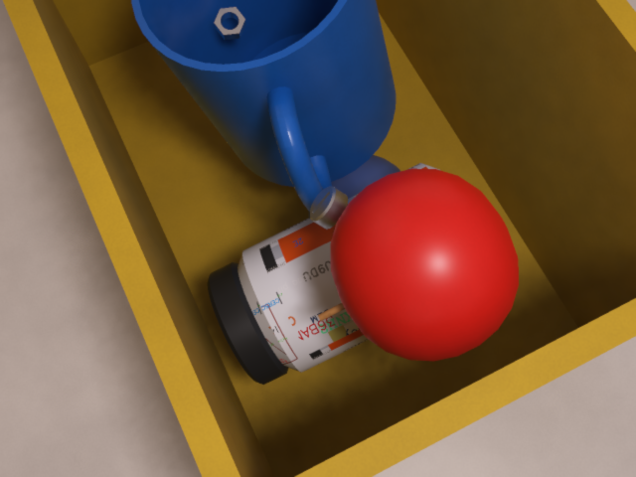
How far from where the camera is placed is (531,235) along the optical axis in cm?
38.3

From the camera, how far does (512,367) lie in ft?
0.676

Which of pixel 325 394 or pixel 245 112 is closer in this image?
pixel 245 112

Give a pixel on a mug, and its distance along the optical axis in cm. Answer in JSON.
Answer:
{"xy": [306, 74], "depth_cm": 26.0}

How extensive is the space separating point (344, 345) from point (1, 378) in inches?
7.74

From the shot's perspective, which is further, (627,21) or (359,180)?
(359,180)

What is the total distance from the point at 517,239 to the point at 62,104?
260 mm

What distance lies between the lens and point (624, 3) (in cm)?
24.9

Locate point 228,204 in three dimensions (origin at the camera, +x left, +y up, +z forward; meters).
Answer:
(0.052, 0.020, 0.404)

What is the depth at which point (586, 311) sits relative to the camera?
0.362m

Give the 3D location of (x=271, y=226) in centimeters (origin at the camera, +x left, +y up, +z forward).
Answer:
(2.6, 0.7, 40.0)

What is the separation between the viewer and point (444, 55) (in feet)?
1.265

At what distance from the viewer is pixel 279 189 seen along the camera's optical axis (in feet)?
1.337

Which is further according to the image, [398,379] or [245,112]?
[398,379]

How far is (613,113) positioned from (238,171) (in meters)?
0.215

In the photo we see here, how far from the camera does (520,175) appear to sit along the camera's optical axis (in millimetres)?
364

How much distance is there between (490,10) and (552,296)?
6.28 inches

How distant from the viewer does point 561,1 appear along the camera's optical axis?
26.8 centimetres
